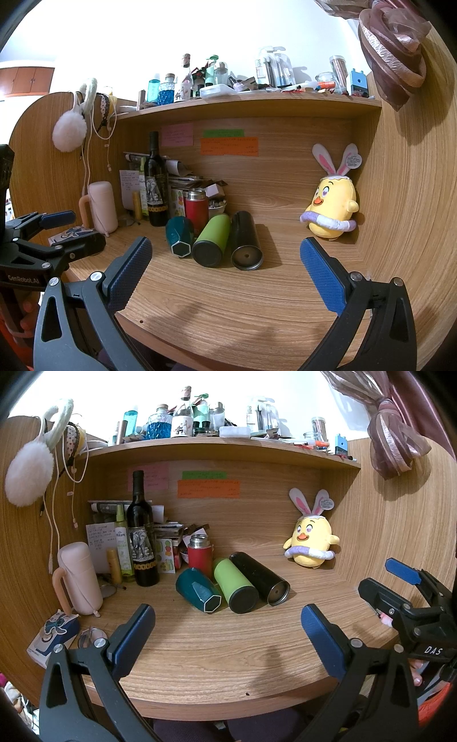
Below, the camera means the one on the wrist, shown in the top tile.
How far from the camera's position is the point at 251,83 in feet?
1.03

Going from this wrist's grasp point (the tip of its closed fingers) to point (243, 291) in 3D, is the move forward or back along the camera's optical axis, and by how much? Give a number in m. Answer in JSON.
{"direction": "forward", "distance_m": 0.146}

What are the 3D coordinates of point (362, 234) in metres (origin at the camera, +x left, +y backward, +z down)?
(-0.352, -0.337, 0.115)

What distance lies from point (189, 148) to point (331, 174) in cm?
50.8

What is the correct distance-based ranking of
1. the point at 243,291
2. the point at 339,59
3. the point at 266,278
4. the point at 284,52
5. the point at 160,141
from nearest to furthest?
the point at 243,291 < the point at 266,278 < the point at 339,59 < the point at 284,52 < the point at 160,141

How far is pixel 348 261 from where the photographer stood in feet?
1.05

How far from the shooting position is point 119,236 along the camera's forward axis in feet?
1.45

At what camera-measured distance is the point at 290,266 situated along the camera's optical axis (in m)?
0.34

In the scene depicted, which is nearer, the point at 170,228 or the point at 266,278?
the point at 266,278

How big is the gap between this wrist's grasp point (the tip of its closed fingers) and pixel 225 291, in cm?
20.7

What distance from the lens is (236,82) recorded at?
1.486 feet

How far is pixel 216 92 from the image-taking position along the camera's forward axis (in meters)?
0.33

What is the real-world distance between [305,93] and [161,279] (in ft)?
1.53

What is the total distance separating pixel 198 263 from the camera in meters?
0.35

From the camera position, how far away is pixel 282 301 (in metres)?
0.24

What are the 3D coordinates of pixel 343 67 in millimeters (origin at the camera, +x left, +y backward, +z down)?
(-358, -340, -369)

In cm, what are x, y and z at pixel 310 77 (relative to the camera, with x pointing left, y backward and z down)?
(-29.0, -46.2, -38.3)

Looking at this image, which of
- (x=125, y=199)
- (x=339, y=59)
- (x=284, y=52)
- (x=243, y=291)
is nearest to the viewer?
(x=243, y=291)

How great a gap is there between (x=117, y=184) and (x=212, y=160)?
36.9 centimetres

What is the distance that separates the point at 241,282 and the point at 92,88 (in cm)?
62.0

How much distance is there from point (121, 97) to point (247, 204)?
0.83 meters

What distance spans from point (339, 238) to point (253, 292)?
0.32m

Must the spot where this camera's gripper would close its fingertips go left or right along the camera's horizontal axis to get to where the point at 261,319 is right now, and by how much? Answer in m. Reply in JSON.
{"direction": "right", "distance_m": 0.054}

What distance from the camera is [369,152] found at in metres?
0.33

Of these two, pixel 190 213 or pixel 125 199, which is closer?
pixel 190 213

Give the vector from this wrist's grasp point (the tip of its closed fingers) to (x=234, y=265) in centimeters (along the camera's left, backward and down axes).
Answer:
(-1.6, -20.5, 11.8)

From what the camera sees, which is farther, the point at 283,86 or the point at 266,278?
the point at 283,86
